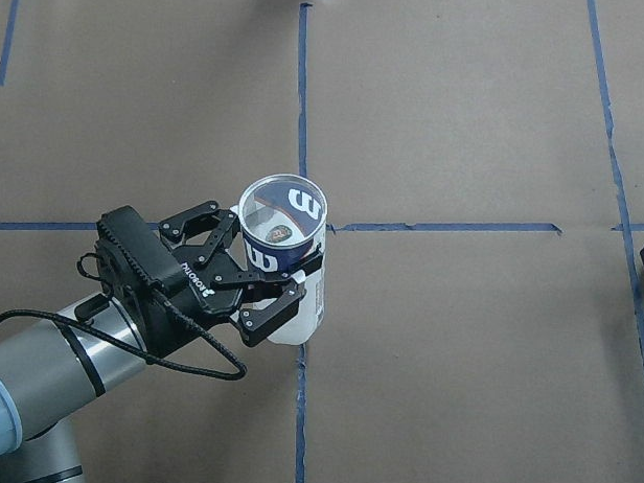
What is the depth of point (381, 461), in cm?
79.5
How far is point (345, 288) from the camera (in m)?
0.867
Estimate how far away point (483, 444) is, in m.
0.803
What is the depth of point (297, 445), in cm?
80.1
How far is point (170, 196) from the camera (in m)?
0.910
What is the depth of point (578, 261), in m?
0.888
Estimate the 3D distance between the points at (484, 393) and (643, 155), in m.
0.387
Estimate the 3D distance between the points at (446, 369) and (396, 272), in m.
0.133
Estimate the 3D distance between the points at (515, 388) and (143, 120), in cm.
57.3
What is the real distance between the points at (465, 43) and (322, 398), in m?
0.533
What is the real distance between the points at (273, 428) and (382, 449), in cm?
12.2
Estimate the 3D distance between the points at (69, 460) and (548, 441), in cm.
50.0
